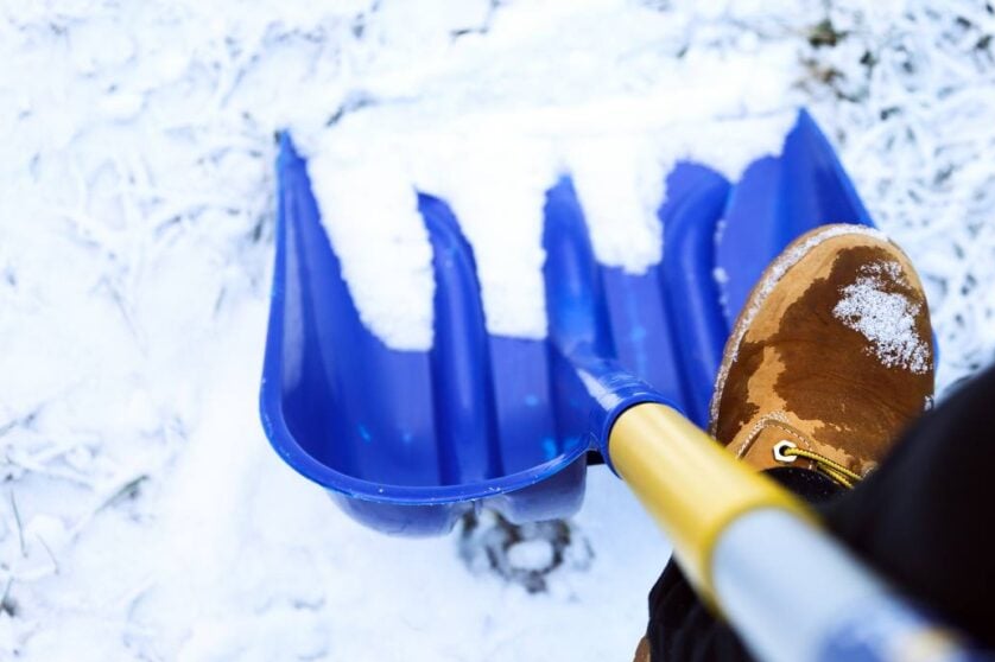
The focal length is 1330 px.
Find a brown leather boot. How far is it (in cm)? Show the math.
Position in the image: (825, 356)
Endpoints: (774, 465), (882, 235)
Apparent span = √((882 - 774)² + (465 - 235)²) = 254 px
Actual span ≈ 14.5 cm
Depth = focal length × actual span / apparent span = 1330 × 14.5 / 254 = 75.9 cm
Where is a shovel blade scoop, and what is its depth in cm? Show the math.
Position in the image: (517, 383)
Endpoints: (270, 438), (862, 211)
Apparent span = √((862 - 270)² + (438 - 211)²) = 634 px
Actual span ≈ 38.7 cm
Depth = focal length × actual span / apparent span = 1330 × 38.7 / 634 = 81.2 cm
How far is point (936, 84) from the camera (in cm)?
93.2
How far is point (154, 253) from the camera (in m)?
0.844
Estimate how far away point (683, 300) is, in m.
0.843
